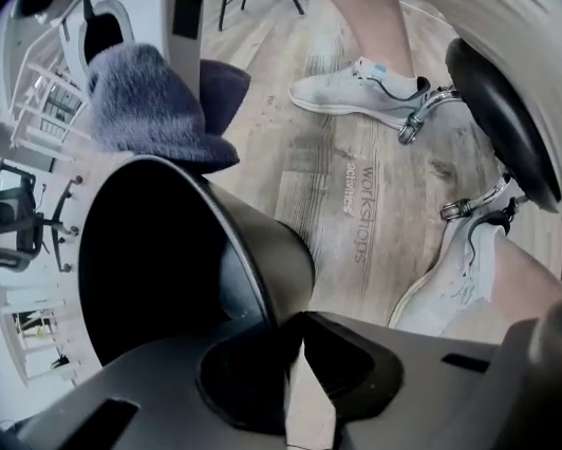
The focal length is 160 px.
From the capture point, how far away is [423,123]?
0.735 feet

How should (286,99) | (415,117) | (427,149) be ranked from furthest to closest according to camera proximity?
(286,99), (427,149), (415,117)

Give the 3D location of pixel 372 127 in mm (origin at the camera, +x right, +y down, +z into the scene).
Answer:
(201, -225, 298)

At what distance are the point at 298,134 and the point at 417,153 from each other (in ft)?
0.90

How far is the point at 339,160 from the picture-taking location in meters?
0.31

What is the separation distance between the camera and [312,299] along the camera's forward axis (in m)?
0.28

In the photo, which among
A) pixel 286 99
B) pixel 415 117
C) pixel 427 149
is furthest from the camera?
pixel 286 99

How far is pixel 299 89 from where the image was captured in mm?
314

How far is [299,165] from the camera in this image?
0.33 meters

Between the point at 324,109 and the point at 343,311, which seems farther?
the point at 324,109

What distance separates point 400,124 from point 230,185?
0.41 metres

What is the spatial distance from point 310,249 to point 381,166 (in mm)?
229

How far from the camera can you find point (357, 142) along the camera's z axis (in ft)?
0.99

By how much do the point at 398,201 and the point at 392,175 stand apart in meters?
0.06

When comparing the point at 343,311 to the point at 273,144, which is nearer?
the point at 343,311

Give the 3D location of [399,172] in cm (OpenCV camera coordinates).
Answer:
(24.4, -11.3, 27.4)

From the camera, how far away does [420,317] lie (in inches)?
7.33

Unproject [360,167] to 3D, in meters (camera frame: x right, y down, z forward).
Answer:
(0.161, -0.120, 0.295)

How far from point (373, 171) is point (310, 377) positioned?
1.541 feet

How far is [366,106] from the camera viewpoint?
26.6 cm

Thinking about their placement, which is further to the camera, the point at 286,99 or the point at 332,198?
the point at 286,99

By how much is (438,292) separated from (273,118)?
0.49 metres

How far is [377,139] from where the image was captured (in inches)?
11.52
